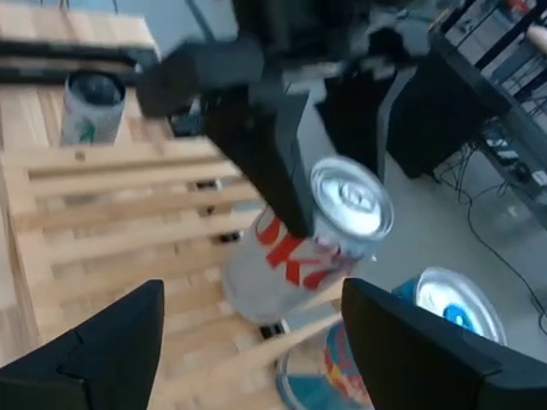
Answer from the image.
In a left-right flipped copy of this picture, which side would the silver can at (93,87) be on relative to the blue Red Bull can at (320,384), left or right?
A) left B) right
B)
Would denying that the silver can at (93,87) is to the left of the silver-and-red can at (285,267) be a mistake?
A) no B) yes
B)
In a photo editor, should I drag the blue-topped can at (438,290) left or right to bring it horizontally closer to the blue Red Bull can at (320,384)?
A) right B) left
B)
Which side of the blue-topped can at (438,290) is its far side from the gripper, right or left, as the camera sees it?
A) right B) left
A)
If the photo is trimmed a little at a time from the bottom, which of the silver can at (93,87) or the blue-topped can at (438,290) gets cut off first?
A) the blue-topped can B) the silver can
A)
A curtain is lowered over the photo from its top edge. Which of the blue Red Bull can at (320,384) or the silver can at (93,87) gets covered first?
A) the blue Red Bull can B) the silver can
B)
